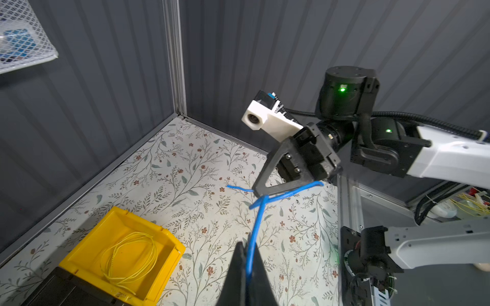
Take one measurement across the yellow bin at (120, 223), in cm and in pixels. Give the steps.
Real size ~ 18.2 cm
Edges: (87, 234), (168, 278)
Size in the image = sqrt((168 - 87)**2 + (278 - 234)**2) = 92 px
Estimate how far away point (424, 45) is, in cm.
39.0
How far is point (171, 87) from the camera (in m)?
0.705
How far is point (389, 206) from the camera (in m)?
0.644
